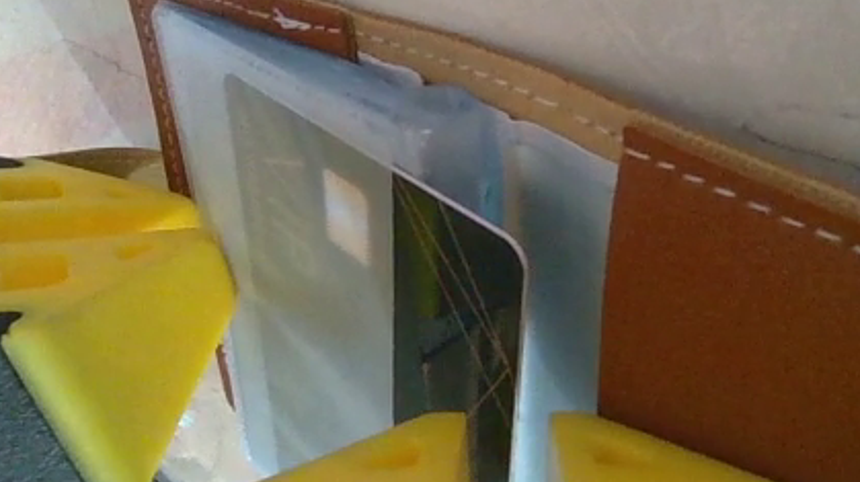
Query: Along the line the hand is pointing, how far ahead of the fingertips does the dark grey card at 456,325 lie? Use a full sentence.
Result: Only counting the approach direction, the dark grey card at 456,325 is forward of the fingertip plane by 0.3 inches.
